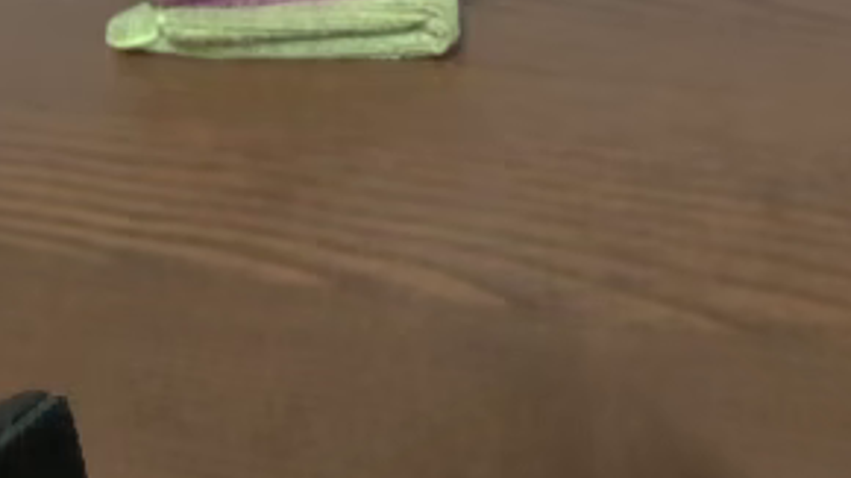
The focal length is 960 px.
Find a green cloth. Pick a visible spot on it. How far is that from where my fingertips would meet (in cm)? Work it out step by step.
Where the fingertips would meet: at (502, 450), depth ≈ 9.5 cm
Green cloth: at (391, 24), depth ≈ 43.2 cm
Ahead = object depth − fingertip depth = 43.2 − 9.5 = 33.7 cm
Right of the fingertips ≈ -5.4 cm
Down from the fingertips ≈ -7.4 cm
Distance = √(ahead² + right² + down²) = √(33.7² + (-5.4)² + (-7.4)²) = 34.9 cm
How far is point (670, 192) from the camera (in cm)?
37.0
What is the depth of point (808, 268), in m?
0.34
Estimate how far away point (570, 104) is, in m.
0.42
